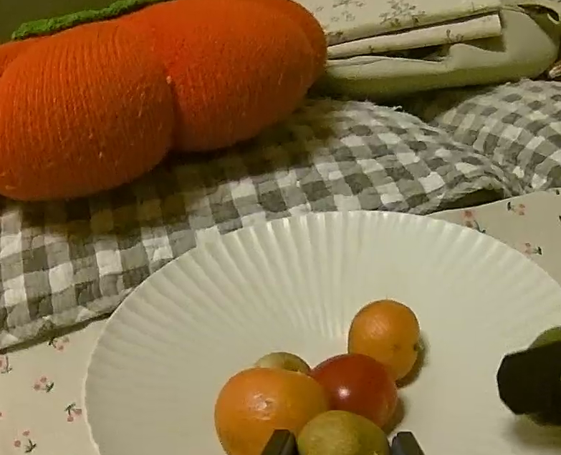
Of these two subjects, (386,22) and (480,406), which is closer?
(480,406)

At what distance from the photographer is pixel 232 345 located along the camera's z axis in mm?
254

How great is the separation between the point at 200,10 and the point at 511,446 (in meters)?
0.33

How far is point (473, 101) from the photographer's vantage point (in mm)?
513

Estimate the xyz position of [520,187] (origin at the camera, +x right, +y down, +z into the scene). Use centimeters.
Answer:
(18.1, -3.5, 38.1)

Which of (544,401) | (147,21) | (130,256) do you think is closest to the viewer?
(544,401)

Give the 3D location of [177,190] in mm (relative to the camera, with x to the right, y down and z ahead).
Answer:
(-69, -26, 352)

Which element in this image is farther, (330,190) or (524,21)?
(524,21)

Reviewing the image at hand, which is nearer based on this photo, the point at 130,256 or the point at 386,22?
the point at 130,256

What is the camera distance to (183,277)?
0.28m

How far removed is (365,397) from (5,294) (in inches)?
8.92

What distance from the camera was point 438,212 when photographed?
0.33 m

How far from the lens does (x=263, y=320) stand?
26.8cm

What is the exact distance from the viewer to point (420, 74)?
1.697 ft

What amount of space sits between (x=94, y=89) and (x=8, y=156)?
0.208 ft

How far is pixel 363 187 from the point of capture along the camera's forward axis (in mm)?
356

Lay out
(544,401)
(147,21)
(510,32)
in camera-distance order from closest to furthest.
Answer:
(544,401) < (147,21) < (510,32)

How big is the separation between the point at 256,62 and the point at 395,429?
241mm

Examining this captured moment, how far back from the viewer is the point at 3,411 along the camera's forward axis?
0.805 feet

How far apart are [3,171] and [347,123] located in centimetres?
26.3

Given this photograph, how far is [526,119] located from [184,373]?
1.232 ft

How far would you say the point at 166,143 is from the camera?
325mm

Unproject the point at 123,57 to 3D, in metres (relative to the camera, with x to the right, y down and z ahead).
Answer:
(-0.098, -0.107, 0.311)
